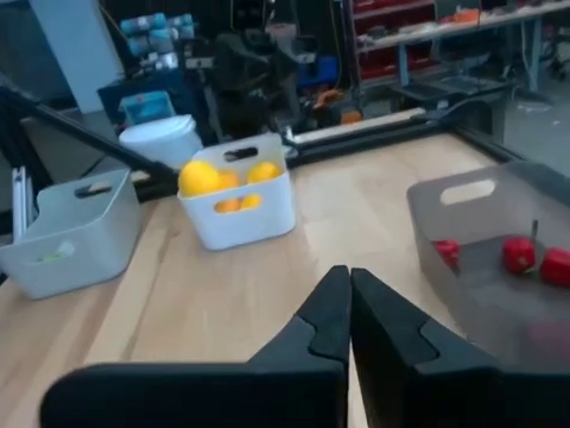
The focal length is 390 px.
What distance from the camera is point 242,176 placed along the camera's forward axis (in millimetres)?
604

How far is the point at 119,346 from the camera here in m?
0.39

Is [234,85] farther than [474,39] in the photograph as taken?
No

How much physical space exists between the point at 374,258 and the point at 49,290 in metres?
0.39

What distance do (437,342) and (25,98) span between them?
716 millimetres

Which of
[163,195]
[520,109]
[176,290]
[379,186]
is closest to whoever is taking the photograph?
[176,290]

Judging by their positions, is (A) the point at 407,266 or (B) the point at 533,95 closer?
(A) the point at 407,266

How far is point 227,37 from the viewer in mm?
456

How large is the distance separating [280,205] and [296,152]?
0.24 metres

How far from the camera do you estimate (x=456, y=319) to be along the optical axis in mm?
302

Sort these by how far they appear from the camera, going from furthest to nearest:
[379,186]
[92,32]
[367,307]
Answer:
[92,32]
[379,186]
[367,307]

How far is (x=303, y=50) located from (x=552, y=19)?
396.9 centimetres

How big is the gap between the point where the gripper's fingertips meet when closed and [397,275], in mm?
291

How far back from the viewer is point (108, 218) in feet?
1.59

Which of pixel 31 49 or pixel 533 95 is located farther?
pixel 31 49

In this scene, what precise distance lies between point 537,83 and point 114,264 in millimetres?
4065

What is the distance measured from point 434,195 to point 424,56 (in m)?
3.52

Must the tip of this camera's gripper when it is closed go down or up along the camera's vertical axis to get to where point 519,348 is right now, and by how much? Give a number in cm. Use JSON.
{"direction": "down", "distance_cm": 6.4}

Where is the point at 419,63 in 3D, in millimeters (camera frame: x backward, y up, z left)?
(-3397, 1369, -1231)

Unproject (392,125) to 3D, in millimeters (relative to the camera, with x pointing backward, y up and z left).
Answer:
(-722, 170, -207)

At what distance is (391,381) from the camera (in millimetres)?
66

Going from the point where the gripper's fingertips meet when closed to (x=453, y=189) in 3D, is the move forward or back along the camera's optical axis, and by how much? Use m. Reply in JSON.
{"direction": "forward", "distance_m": 0.260}

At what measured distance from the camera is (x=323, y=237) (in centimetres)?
47.4

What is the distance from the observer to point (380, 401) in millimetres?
72

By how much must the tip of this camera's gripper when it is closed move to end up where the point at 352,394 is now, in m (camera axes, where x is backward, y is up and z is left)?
(-0.171, -0.114, -0.030)

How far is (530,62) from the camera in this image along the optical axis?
127.19 inches

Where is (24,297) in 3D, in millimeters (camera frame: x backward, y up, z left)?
(-509, -106, 327)
